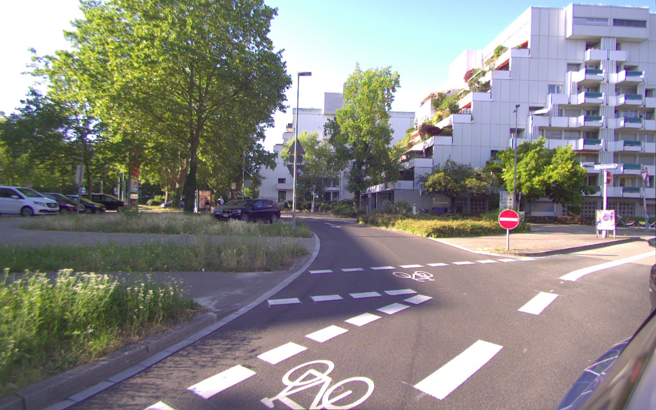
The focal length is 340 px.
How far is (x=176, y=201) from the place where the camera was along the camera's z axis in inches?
1763

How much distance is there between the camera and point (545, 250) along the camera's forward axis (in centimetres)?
995

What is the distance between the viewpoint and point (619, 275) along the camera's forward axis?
7.02 metres

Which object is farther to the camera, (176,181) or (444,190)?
(176,181)

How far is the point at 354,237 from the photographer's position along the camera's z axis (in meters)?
14.1

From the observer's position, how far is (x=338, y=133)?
37341mm

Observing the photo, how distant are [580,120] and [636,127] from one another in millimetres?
7930

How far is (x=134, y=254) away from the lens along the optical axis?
7.63 metres

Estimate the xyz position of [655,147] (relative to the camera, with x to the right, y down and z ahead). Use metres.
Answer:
(41.19, -6.41, 42.14)

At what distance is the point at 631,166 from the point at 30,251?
55411 millimetres

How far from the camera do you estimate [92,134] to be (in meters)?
28.1

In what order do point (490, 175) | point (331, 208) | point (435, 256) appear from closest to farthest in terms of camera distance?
point (435, 256), point (490, 175), point (331, 208)

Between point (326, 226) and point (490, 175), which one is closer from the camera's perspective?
point (326, 226)

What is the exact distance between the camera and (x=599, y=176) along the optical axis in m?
43.0

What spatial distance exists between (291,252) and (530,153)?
33911 millimetres

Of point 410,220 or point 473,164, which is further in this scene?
point 473,164

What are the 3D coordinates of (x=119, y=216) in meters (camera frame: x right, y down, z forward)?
(-9.44, 0.66, 15.71)

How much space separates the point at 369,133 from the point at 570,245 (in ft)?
86.3

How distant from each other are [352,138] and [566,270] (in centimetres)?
3006

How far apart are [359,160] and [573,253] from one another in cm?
3045

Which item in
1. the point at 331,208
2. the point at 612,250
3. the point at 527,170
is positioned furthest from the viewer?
the point at 331,208

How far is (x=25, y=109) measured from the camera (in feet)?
84.2

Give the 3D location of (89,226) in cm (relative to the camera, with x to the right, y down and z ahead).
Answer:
(-952, 98, 1376)
